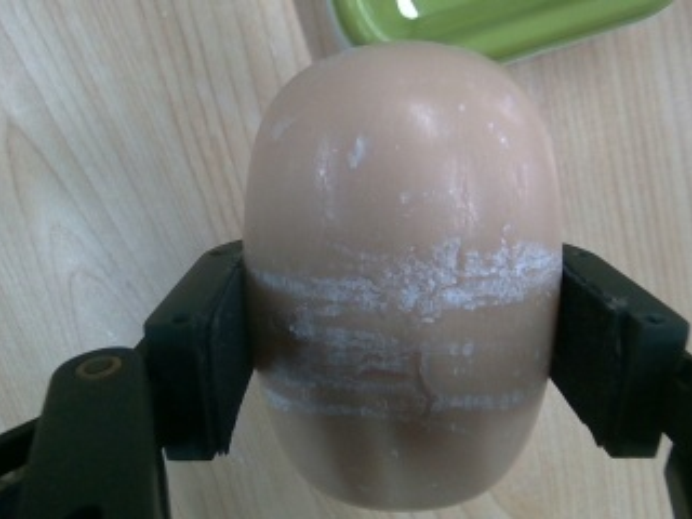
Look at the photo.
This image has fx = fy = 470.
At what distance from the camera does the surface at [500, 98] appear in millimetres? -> 66 mm
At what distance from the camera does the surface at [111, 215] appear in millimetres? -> 149 mm
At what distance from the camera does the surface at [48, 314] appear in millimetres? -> 156 mm
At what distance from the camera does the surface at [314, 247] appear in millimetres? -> 67 mm
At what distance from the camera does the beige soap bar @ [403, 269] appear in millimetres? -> 64 mm
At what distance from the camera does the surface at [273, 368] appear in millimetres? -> 76 mm
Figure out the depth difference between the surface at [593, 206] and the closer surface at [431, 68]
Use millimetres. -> 86 mm
